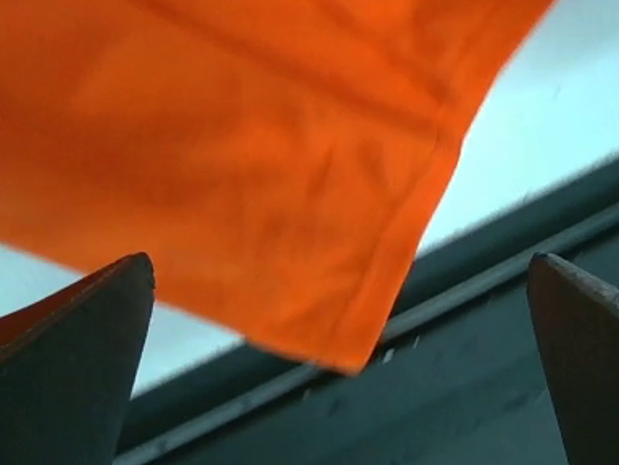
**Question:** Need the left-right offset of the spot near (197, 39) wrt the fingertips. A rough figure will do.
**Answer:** Left by 50 mm.

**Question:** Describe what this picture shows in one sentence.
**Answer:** An orange piece of fabric lies on a white surface and hangs slightly over its dark edge, with two dark gripper fingers visible at the sides.

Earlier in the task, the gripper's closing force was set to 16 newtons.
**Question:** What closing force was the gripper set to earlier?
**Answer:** The gripper's closing force was set to 16 newtons.

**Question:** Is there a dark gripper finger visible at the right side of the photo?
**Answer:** Yes, a dark gripper finger is visible at the right side.

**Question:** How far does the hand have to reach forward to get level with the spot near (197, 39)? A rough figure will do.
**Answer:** 99 mm.

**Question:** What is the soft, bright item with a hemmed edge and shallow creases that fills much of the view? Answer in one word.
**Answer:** Cloth

